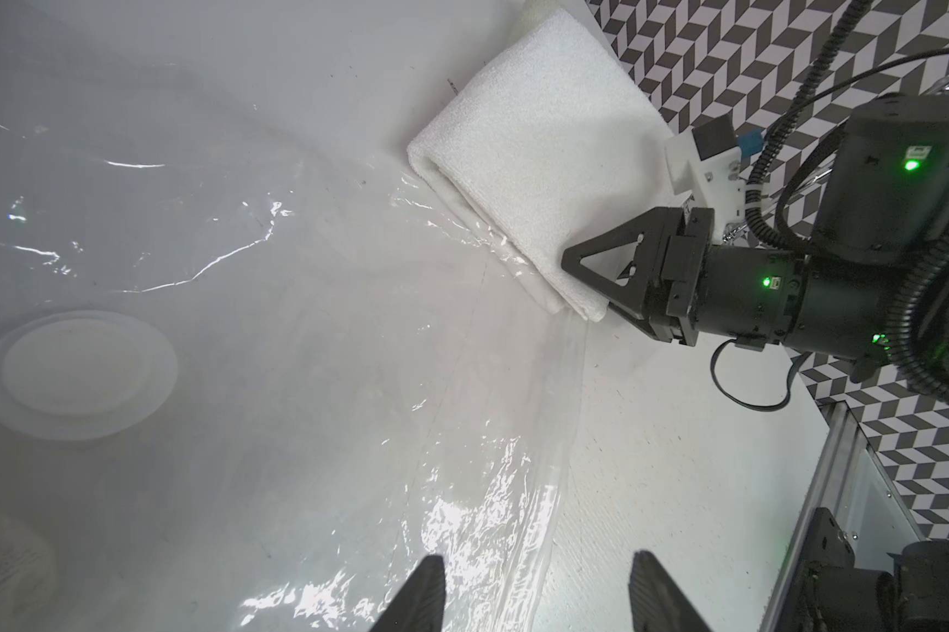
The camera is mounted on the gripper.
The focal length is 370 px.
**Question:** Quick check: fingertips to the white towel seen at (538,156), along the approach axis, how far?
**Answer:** About 0.270 metres

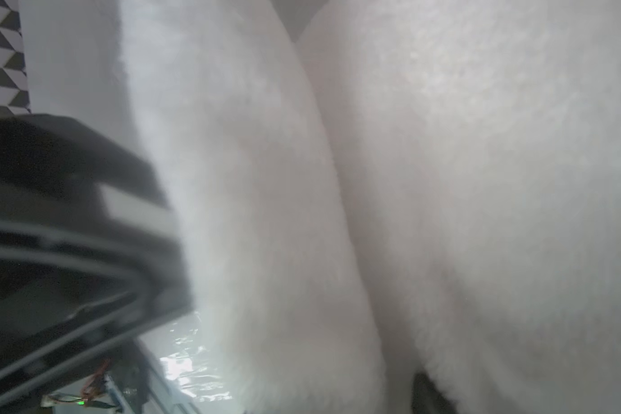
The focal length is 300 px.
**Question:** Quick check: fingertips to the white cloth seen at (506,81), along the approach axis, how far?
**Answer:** About 0.006 metres

